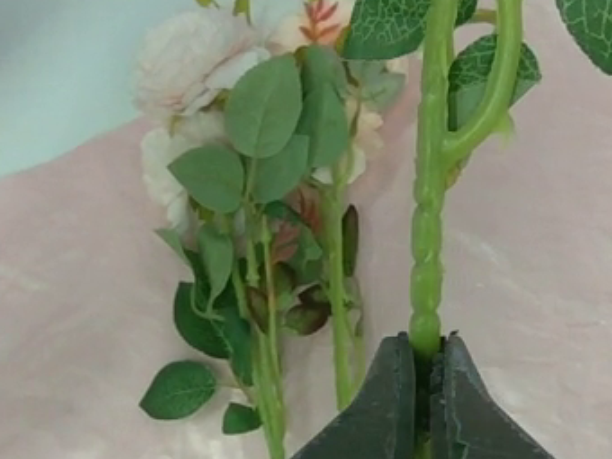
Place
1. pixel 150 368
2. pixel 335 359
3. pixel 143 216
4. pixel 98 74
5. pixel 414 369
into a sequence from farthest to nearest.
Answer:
pixel 98 74 → pixel 143 216 → pixel 150 368 → pixel 335 359 → pixel 414 369

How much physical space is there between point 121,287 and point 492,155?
0.707ft

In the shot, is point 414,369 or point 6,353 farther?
point 6,353

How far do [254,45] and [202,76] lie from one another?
3.1cm

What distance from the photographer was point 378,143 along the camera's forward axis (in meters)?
0.439

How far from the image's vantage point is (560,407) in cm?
36.9

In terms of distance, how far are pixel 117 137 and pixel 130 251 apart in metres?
0.074

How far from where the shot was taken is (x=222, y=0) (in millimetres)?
512

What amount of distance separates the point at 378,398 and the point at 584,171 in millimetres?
349

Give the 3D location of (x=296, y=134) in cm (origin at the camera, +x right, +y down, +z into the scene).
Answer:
(-0.3, -4.7, 39.5)

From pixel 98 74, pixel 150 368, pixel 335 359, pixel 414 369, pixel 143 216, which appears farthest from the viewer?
pixel 98 74

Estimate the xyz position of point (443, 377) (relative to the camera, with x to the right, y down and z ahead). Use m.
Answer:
(0.021, 0.022, 0.116)

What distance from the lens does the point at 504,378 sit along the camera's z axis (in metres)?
0.381

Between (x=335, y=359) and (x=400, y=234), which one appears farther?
(x=400, y=234)

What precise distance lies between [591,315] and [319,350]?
142mm

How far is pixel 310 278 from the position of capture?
39.7cm

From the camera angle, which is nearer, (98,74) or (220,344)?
(220,344)

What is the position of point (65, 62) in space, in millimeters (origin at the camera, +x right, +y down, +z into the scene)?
(-144, -102, 511)

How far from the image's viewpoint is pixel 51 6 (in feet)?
1.746

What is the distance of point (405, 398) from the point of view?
4.23 inches

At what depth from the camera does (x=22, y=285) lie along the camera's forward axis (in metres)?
0.450

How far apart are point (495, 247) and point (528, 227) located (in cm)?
2.2

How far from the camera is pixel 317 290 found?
39.8cm
